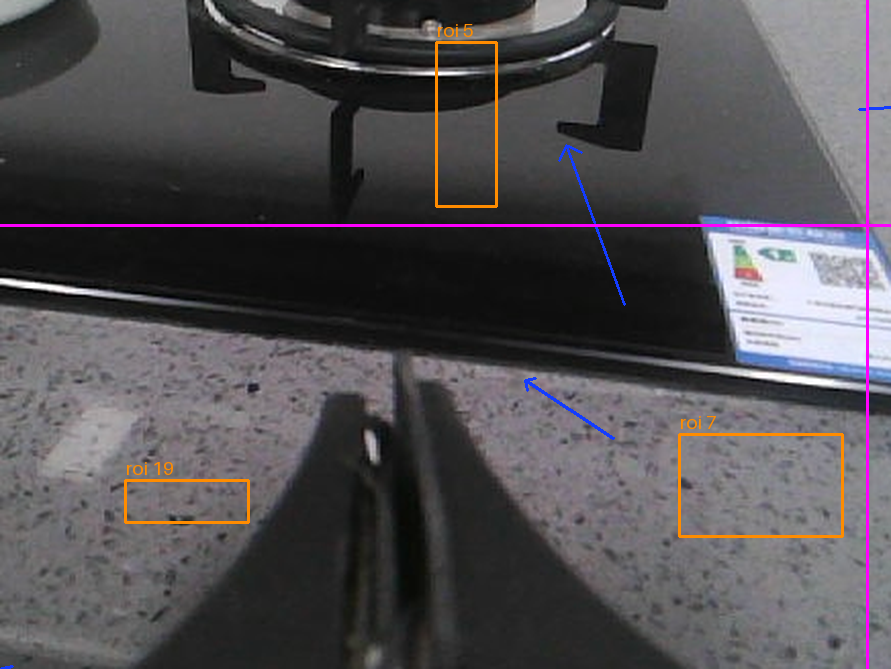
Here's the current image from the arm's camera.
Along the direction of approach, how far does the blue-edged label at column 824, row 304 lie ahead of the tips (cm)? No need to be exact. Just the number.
13
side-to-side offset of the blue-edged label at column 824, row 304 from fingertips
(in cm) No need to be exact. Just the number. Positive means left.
-11
